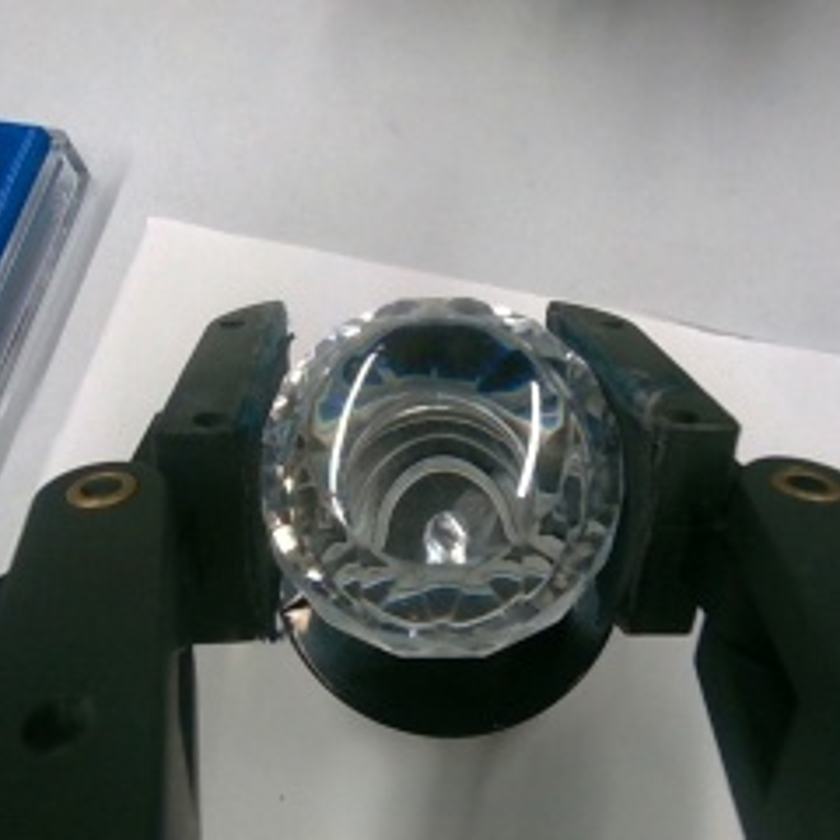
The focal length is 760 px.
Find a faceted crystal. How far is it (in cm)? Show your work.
Location: (442, 477)
Endpoints: (442, 302), (442, 656)
Size in the image = 656 - 302 = 354 px
Real size ~ 4.4 cm
Distance from the camera = focal length * real size / size in the image = 760 * 4.4 / 354 = 9.4 cm
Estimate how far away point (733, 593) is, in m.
0.08
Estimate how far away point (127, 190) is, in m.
0.16
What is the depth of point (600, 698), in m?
0.12
